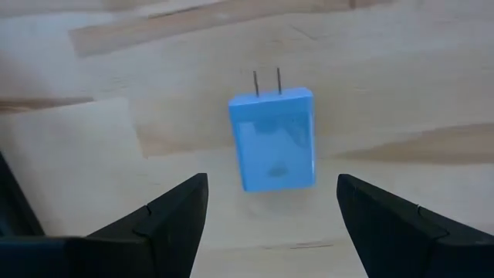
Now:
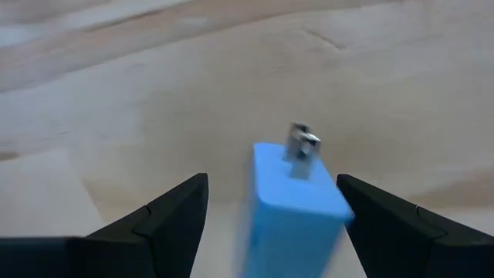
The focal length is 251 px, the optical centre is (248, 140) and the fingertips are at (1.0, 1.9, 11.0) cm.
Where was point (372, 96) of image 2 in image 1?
[336, 74]
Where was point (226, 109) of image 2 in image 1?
[238, 77]
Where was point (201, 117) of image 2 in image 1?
[221, 82]
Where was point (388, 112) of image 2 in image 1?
[347, 86]
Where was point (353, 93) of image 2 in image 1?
[322, 71]
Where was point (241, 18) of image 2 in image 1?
[252, 15]
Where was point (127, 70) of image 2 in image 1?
[174, 46]
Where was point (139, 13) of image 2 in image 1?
[185, 8]
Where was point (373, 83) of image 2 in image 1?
[337, 65]
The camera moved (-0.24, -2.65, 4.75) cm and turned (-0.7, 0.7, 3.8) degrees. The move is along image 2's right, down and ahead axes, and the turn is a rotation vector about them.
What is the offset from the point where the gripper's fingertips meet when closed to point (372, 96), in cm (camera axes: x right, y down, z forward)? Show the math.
Same point in image 1: (336, 74)
Lens distortion: small
Without the rotation = (336, 74) rotated by (0.7, -0.7, -3.8) degrees = (328, 65)
Shift in x = 328 - 372 = -44 px
Pixels from centre = 328 - 248 = 80 px
Depth = (focal length × move right - pixels from centre × move ahead) / shift = (251 × (-0.24) - 80 × 4.75) / (-44) = (-60.24 - 380) / (-44) = -440.24 / (-44) = 10.0 cm
Right of the camera = (x - centre x) × depth / focal length = (372 - 248) × 10.0 / 251 = 4.9 cm
Down from the camera = (y - centre y) × depth / focal length = (96 - 140) × 10.0 / 251 = -1.8 cm
From the fingertips = (right, down, depth) - fingertips = (4.9, -1.8, 10.0) - (1.0, 1.9, 11.0) = (3.9, -3.7, -1.0) cm
Would closing now pinch that exact spot? no
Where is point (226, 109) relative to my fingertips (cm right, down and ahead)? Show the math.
Same point in image 1: (238, 77)
Lens distortion: small
Without the rotation = (238, 77) rotated by (0.7, -0.7, -3.8) degrees = (231, 75)
Shift in y = 75 - 109 = -34 px
Pixels from centre = 75 - 140 = -65 px
Depth = (focal length × move down - pixels from centre × move ahead) / shift = (251 × (-2.65) - (-65) × 4.75) / (-34) = (-665.15 - (-308.75)) / (-34) = -356.4 / (-34) = 10.5 cm
Right of the camera = (x - centre x) × depth / focal length = (226 - 248) × 10.5 / 251 = -0.9 cm
Down from the camera = (y - centre y) × depth / focal length = (109 - 140) × 10.5 / 251 = -1.3 cm
From the fingertips = (right, down, depth) - fingertips = (-0.9, -1.3, 10.5) - (1.0, 1.9, 11.0) = (-1.9, -3.2, -0.5) cm
Would closing now pinch that exact spot? no
